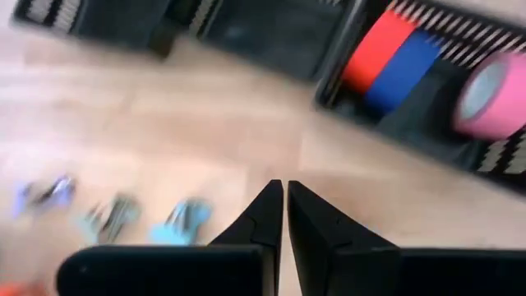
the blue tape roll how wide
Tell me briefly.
Probably around 27 millimeters.

